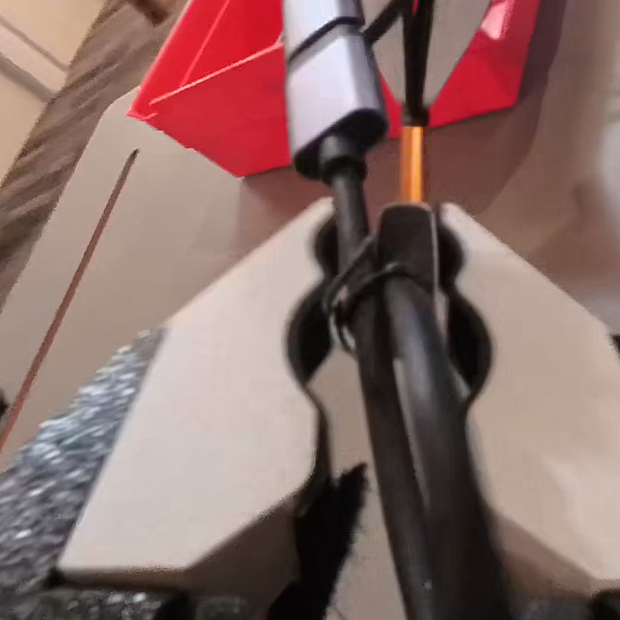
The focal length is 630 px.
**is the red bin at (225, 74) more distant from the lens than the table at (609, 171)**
Yes.

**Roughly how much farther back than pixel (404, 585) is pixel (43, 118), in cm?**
441.6 centimetres.

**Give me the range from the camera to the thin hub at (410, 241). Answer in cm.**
9.8 centimetres.

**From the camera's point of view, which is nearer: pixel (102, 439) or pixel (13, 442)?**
Pixel (102, 439).

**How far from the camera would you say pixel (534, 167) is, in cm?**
32.3 centimetres.

